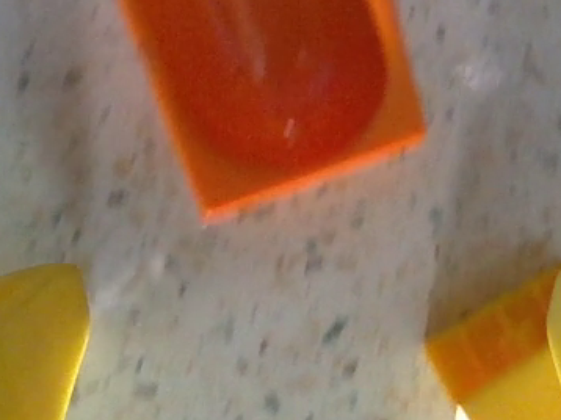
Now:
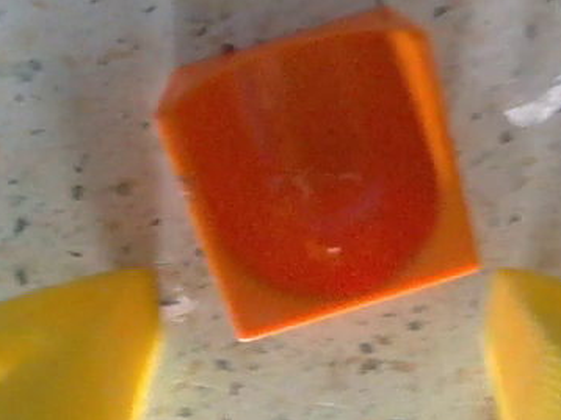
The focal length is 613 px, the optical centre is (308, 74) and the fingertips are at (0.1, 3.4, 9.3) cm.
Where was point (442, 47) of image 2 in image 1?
out of view
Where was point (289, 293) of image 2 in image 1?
[247, 168]
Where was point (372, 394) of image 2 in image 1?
[316, 293]
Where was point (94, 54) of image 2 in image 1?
out of view
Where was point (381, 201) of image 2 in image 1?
[333, 78]
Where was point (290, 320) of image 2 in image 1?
[250, 193]
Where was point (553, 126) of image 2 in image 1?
[483, 22]
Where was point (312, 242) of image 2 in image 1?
[269, 118]
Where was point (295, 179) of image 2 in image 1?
[252, 58]
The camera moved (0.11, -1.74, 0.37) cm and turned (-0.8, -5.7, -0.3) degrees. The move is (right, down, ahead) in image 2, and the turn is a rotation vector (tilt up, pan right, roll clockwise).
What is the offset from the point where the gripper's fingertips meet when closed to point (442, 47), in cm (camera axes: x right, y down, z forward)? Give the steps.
In image 1: out of view, so can't triangulate
Estimated depth ≈ 8.7 cm
Right of the camera = (x − centre x) × depth ÷ focal length = (442 − 308) × 8.7 ÷ 613 = 1.9 cm
Down from the camera = (y − centre y) × depth ÷ focal length = (47 − 74) × 8.7 ÷ 613 = -0.4 cm
Offset = (right, down, depth) − fingertips = (1.9, -0.4, 8.7) − (0.1, 3.4, 9.3) = (1.8, -3.8, -0.6) cm
Between the fingers? no
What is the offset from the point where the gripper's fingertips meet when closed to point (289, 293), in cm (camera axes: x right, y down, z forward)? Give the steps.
In image 1: (247, 168)
Lens distortion: small
With the camera's turn undone = (247, 168) rotated by (0.8, 5.7, 0.3) degrees = (308, 159)
Parallax in y = 159 − 293 = -134 px
Pixels from centre = 159 − 74 = 85 px
Depth = (focal length × move down − pixels from centre × move ahead) ÷ parallax = (613 × (-1.74) − 85 × 0.37) ÷ (-134) = (-1066.62 − 31.45) ÷ (-134) = -1098.07 ÷ (-134) = 8.2 cm
Right of the camera = (x − centre x) × depth ÷ focal length = (289 − 308) × 8.2 ÷ 613 = -0.3 cm
Down from the camera = (y − centre y) × depth ÷ focal length = (293 − 74) × 8.2 ÷ 613 = 2.9 cm
Offset = (right, down, depth) − fingertips = (-0.3, 2.9, 8.2) − (0.1, 3.4, 9.3) = (-0.4, -0.5, -1.1) cm
Between the fingers? yes
